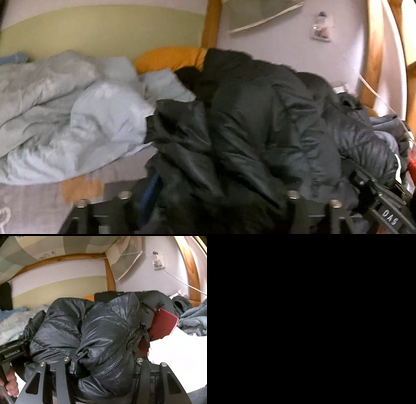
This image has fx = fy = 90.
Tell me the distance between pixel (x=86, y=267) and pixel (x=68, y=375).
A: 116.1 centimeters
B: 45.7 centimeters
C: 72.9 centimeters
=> A
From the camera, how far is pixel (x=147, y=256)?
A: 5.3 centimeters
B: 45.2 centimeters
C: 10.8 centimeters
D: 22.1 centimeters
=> B
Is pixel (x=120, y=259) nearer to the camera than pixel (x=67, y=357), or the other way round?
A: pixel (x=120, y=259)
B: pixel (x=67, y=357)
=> B
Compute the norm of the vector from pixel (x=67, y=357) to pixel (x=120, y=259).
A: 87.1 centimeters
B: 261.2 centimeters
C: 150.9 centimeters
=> A
